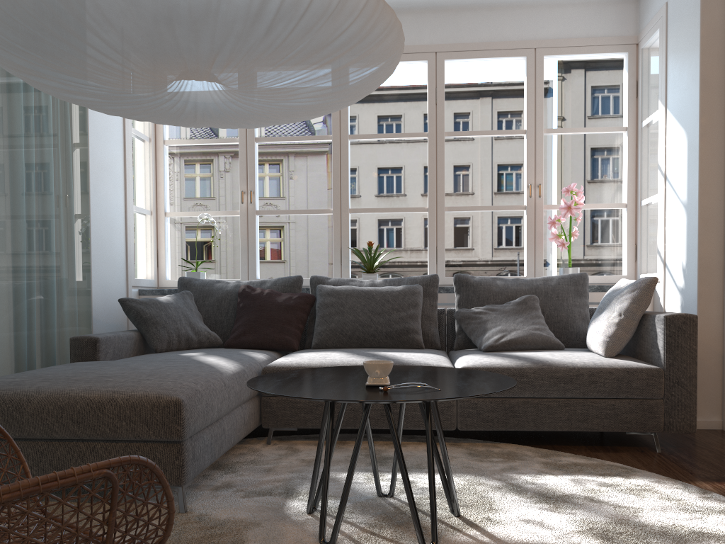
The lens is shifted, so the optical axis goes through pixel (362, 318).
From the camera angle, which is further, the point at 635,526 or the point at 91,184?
the point at 91,184

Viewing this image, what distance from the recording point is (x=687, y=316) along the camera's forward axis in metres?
2.89

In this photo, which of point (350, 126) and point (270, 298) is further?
point (350, 126)

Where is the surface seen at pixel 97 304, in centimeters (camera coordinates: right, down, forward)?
(-161, -9, 380)

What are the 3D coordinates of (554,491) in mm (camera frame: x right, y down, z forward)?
(711, 639, 2316)

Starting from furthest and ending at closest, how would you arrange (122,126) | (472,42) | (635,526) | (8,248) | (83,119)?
(472,42)
(122,126)
(83,119)
(8,248)
(635,526)

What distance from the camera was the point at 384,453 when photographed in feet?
9.51

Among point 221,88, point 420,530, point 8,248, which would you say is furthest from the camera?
point 8,248

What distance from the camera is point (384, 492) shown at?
2.32 m

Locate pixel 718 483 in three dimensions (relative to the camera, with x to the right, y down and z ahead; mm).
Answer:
(1390, 642, 2446)

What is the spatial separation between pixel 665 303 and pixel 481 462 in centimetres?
191

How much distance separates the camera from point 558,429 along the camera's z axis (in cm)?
296

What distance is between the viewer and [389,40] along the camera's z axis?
204 cm

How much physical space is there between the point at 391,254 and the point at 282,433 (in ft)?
187

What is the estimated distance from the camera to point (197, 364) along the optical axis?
2.83 meters

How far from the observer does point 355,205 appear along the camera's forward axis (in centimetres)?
6062

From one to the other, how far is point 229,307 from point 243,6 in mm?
2410

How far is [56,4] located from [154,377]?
128 centimetres

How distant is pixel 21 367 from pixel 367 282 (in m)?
1.98

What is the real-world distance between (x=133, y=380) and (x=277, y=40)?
1.31 meters

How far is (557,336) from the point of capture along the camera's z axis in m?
3.69

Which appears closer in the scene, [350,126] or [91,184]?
[91,184]

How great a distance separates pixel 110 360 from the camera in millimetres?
3206
